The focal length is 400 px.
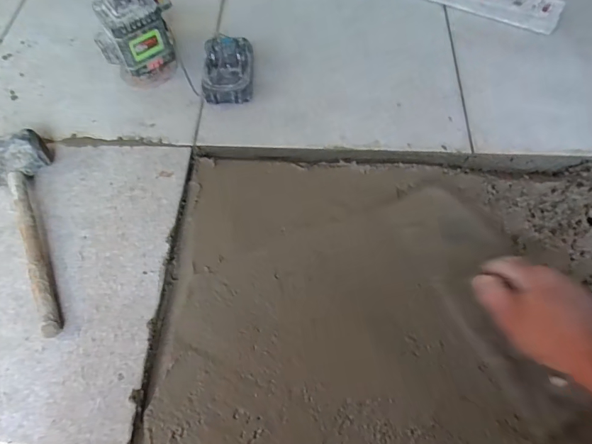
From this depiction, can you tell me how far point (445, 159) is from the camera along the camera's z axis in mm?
592

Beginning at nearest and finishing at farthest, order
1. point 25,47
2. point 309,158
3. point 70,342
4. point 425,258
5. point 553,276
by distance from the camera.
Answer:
point 553,276
point 70,342
point 425,258
point 309,158
point 25,47

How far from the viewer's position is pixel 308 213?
0.540 metres

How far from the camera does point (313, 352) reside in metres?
0.456

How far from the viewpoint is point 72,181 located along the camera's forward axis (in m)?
0.555

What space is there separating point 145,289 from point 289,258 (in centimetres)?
18.3

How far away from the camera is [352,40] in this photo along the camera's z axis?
0.702 metres

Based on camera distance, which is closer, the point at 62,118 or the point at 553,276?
the point at 553,276

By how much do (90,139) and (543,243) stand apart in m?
0.651

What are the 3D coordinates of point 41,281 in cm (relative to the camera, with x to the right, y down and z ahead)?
(-30.5, 7.2, 46.0)

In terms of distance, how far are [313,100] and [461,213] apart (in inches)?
11.03

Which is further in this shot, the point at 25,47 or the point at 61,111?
the point at 25,47

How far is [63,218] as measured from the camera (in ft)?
1.711

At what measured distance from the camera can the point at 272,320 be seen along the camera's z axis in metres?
0.475

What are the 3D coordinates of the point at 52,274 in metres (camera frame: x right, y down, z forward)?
(-0.312, 0.068, 0.493)

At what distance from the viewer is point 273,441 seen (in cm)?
41.3

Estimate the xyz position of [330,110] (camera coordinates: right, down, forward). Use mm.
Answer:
(52, -173, 628)

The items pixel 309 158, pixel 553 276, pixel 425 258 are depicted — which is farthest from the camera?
pixel 309 158

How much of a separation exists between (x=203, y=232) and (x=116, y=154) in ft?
0.635

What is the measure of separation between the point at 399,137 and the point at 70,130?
0.505 meters

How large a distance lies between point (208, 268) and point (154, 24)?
14.67 inches

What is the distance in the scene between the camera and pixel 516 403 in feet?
1.408

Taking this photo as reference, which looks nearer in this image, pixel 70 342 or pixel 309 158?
pixel 70 342
